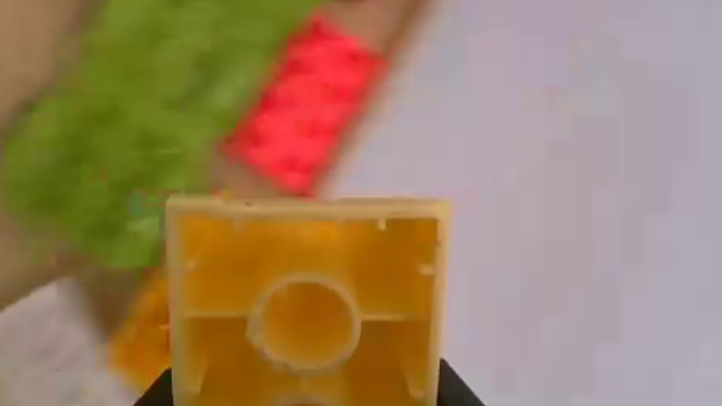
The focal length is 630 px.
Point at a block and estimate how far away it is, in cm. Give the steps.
Location: (307, 308)
Edges: (174, 372), (437, 372)
Size in the image = 437 - 174 = 263 px
Physical size ~ 3.2 cm
Depth = focal length * physical size / size in the image = 630 * 3.2 / 263 = 7.7 cm
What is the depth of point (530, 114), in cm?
27.0
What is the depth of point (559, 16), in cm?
28.1
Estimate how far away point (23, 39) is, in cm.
21.5
